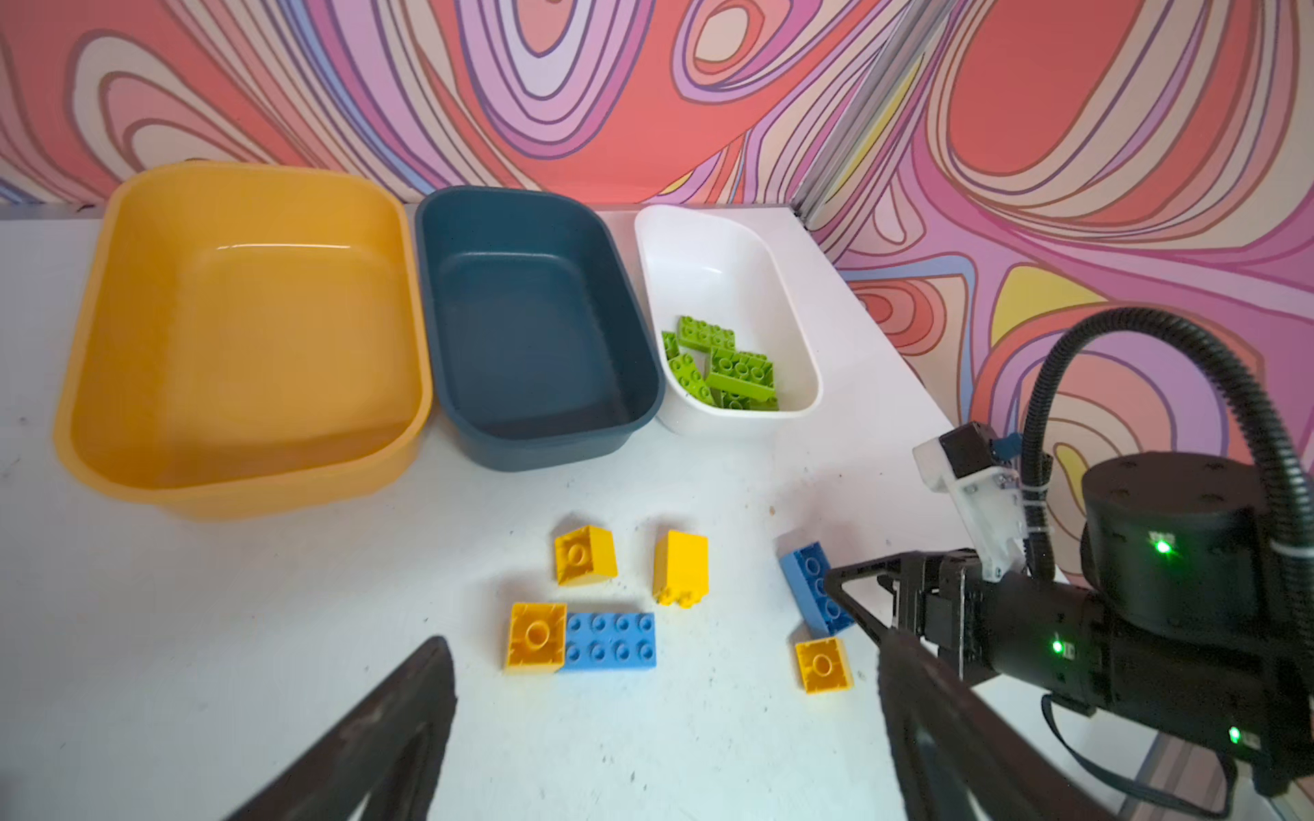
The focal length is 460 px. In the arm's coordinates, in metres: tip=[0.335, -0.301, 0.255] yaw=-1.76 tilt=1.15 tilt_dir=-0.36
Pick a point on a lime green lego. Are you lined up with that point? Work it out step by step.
Lime green lego: at (700, 334)
Spot straight below the gripper: (513, 744)
Offset right in the picture ~ 0.126 m
Offset up in the picture ~ 0.330 m
Picture right, in the arm's axes = (cos(yaw), sin(yaw)) = (cos(-1.76), sin(-1.76)) = (-0.188, -0.982)
Picture up, in the arm's axes = (-sin(yaw), cos(yaw)) = (0.982, -0.188)
Move = offset right * picture right + offset up * picture up = 0.126 * (-0.188, -0.982) + 0.330 * (0.982, -0.188) = (0.300, -0.186) m
New position = tip + move = (0.335, -0.301) + (0.300, -0.186) = (0.635, -0.487) m
Length of the move = sqrt(0.300**2 + (-0.186)**2) = 0.353 m
Lined up (within 0.02 m)? 0.353 >= 0.02, so no
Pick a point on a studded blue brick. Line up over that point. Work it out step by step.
Studded blue brick: at (609, 640)
Spot straight below the gripper: (513, 744)
Offset right in the picture ~ 0.049 m
Offset up in the picture ~ 0.052 m
Picture right, in the arm's axes = (cos(yaw), sin(yaw)) = (cos(-1.76), sin(-1.76)) = (-0.188, -0.982)
Picture up, in the arm's axes = (-sin(yaw), cos(yaw)) = (0.982, -0.188)
Move = offset right * picture right + offset up * picture up = 0.049 * (-0.188, -0.982) + 0.052 * (0.982, -0.188) = (0.042, -0.058) m
New position = tip + move = (0.335, -0.301) + (0.042, -0.058) = (0.377, -0.359) m
Length of the move = sqrt(0.042**2 + (-0.058)**2) = 0.072 m
Lined up already (within 0.02 m)? 0.072 >= 0.02, so no
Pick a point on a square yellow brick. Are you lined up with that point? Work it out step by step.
Square yellow brick: at (586, 549)
Spot straight below the gripper: (513, 744)
Offset right in the picture ~ 0.028 m
Offset up in the picture ~ 0.105 m
Picture right, in the arm's axes = (cos(yaw), sin(yaw)) = (cos(-1.76), sin(-1.76)) = (-0.188, -0.982)
Picture up, in the arm's axes = (-sin(yaw), cos(yaw)) = (0.982, -0.188)
Move = offset right * picture right + offset up * picture up = 0.028 * (-0.188, -0.982) + 0.105 * (0.982, -0.188) = (0.098, -0.047) m
New position = tip + move = (0.335, -0.301) + (0.098, -0.047) = (0.433, -0.348) m
Length of the move = sqrt(0.098**2 + (-0.047)**2) = 0.109 m
Lined up (within 0.02 m)? 0.109 >= 0.02, so no
